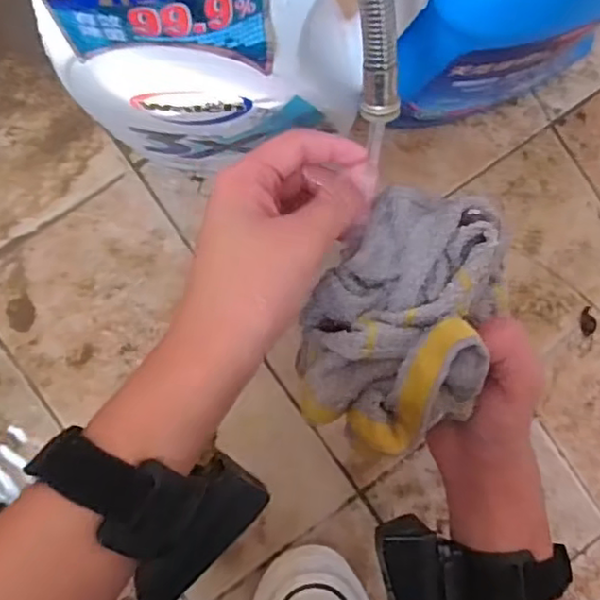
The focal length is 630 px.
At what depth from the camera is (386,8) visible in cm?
23.7

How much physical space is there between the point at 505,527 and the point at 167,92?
288 mm

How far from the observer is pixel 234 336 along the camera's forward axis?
0.871ft

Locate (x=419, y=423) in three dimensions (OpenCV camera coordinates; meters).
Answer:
(0.059, 0.060, 0.308)

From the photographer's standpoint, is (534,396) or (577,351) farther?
(577,351)

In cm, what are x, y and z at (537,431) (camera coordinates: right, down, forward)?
(19.2, 10.5, 50.1)

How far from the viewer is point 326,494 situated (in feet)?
1.59

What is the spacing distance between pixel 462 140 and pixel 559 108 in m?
0.09

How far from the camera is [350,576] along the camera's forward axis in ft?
1.49

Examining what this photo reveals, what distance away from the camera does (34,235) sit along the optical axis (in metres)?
0.47

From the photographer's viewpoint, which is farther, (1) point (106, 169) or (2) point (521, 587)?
(1) point (106, 169)

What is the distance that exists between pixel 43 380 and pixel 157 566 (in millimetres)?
221

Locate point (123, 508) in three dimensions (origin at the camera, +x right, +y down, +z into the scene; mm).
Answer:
(-67, 80, 248)

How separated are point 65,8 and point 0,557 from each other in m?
0.19

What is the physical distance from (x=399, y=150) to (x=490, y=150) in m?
0.08

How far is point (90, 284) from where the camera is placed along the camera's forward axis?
0.47 m

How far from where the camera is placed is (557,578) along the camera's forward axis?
353 mm

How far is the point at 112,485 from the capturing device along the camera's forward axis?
0.25 metres

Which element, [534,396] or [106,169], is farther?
[106,169]

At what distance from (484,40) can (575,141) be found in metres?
0.21

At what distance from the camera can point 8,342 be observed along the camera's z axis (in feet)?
1.52
